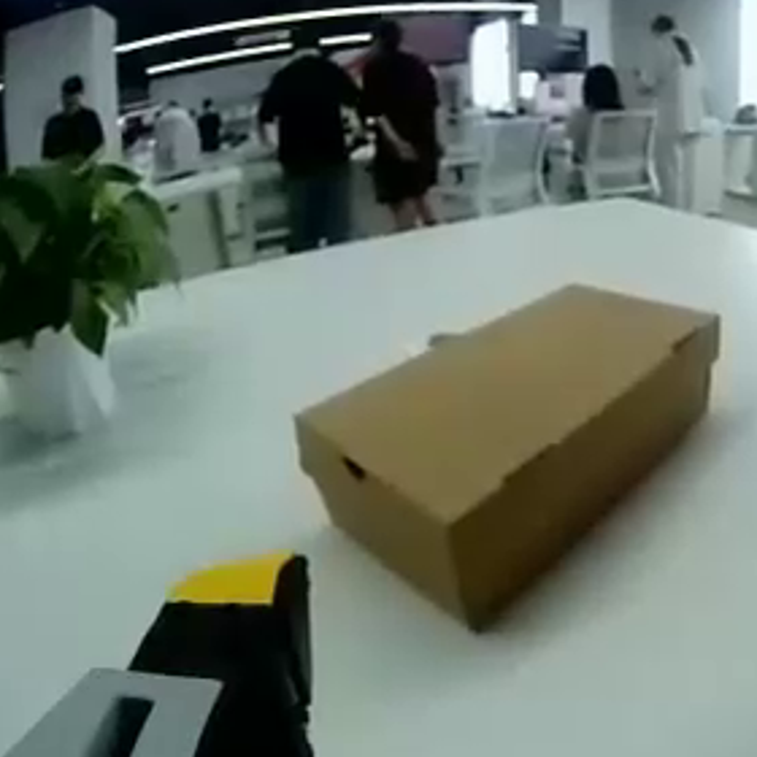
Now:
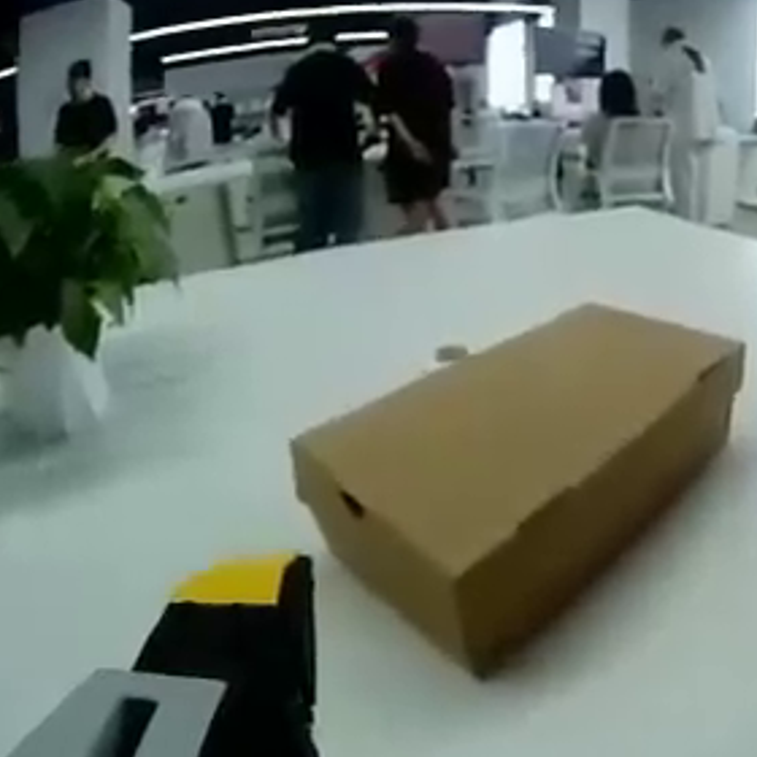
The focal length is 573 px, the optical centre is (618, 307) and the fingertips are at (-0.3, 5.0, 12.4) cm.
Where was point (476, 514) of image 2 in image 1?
[466, 471]
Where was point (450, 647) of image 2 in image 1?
[445, 601]
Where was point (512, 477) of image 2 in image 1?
[499, 437]
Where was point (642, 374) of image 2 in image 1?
[621, 346]
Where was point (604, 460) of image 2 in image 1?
[584, 421]
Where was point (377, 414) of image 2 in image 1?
[373, 390]
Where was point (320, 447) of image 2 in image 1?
[321, 421]
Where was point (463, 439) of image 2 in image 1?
[455, 406]
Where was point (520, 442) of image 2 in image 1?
[507, 406]
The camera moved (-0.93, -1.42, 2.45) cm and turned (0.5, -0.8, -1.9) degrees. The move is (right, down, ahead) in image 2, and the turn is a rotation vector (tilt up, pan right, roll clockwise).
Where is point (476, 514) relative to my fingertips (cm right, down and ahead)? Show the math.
Match in image 1: (466, 471)
Lens distortion: too large to triangulate
Estimated depth ≈ 25.2 cm
Right of the camera ≈ -6.7 cm
Down from the camera ≈ 9.8 cm
From the fingertips = (right, down, depth) − fingertips = (-6.7, 9.8, 25.2) − (-0.3, 5.0, 12.4) = (-6.4, 4.8, 12.8) cm
Is that point where the fingertips would close? no
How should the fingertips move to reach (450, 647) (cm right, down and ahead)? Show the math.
Match in image 1: (445, 601)
Lens distortion: too large to triangulate
Estimated depth ≈ 25.1 cm
Right of the camera ≈ -8.8 cm
Down from the camera ≈ 17.8 cm
From the fingertips = (right, down, depth) − fingertips = (-8.8, 17.8, 25.1) − (-0.3, 5.0, 12.4) = (-8.5, 12.8, 12.7) cm
Is that point where the fingertips would close? no
